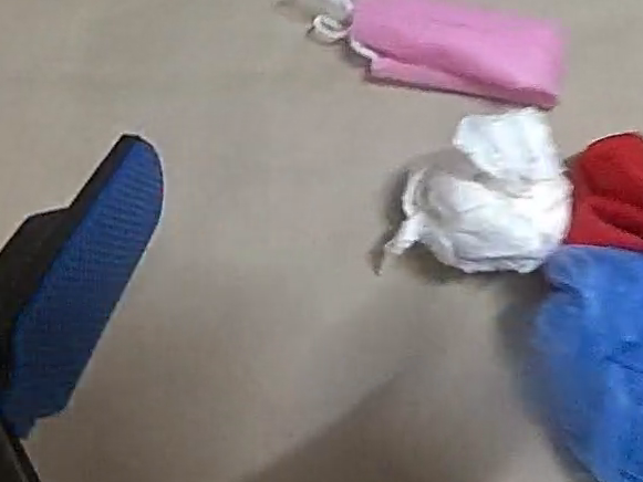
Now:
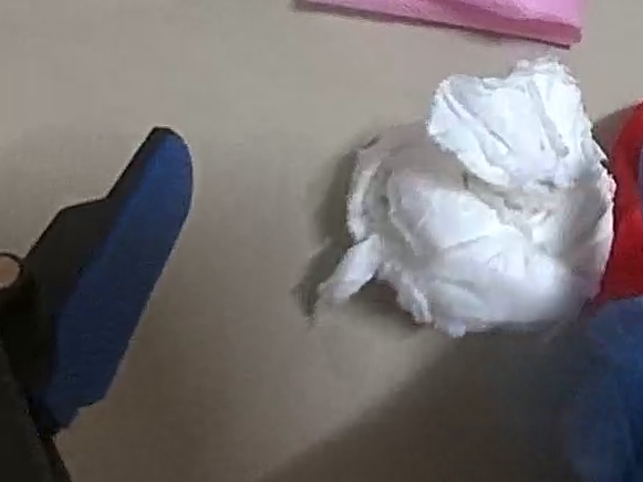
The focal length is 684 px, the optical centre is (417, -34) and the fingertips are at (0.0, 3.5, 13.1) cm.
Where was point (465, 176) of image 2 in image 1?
[477, 174]
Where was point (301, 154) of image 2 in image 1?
[370, 172]
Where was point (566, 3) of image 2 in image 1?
[547, 79]
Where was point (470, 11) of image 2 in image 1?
[483, 84]
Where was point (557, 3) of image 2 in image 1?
[541, 79]
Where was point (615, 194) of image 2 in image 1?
[573, 192]
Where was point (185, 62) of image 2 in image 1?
[285, 115]
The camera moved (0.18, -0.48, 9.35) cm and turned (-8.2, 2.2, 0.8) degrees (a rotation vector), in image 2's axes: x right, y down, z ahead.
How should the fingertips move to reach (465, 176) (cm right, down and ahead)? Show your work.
Match in image 1: (477, 174)
Lens distortion: small
Without the rotation = (477, 174) rotated by (8.2, -2.2, -0.8) degrees = (451, 70)
Disparity in y = 70 - 176 = -106 px
Pixels from centre = 70 - (-34) = 104 px
Depth = (focal length * move down - pixels from centre * move ahead) / disparity = (684 * (-0.48) - 104 * 9.35) / (-106) = (-328.32 - 972.4) / (-106) = -1300.72 / (-106) = 12.3 cm
Right of the camera = (x - centre x) * depth / focal length = (465 - 417) * 12.3 / 684 = 0.9 cm
Down from the camera = (y - centre y) * depth / focal length = (176 - (-34)) * 12.3 / 684 = 3.8 cm
Offset = (right, down, depth) - fingertips = (0.9, 3.8, 12.3) - (0.0, 3.5, 13.1) = (0.9, 0.3, -0.8) cm
Between the fingers? yes
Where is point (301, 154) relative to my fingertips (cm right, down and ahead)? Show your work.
Match in image 1: (370, 172)
Lens distortion: small
Without the rotation = (370, 172) rotated by (8.2, -2.2, -0.8) degrees = (348, 70)
Disparity in y = 70 - 154 = -84 px
Pixels from centre = 70 - (-34) = 104 px
Depth = (focal length * move down - pixels from centre * move ahead) / disparity = (684 * (-0.48) - 104 * 9.35) / (-84) = (-328.32 - 972.4) / (-84) = -1300.72 / (-84) = 15.5 cm
Right of the camera ≈ -2.7 cm
Down from the camera ≈ 4.4 cm
Offset = (right, down, depth) - fingertips = (-2.7, 4.4, 15.5) - (0.0, 3.5, 13.1) = (-2.7, 0.9, 2.4) cm
Between the fingers? no
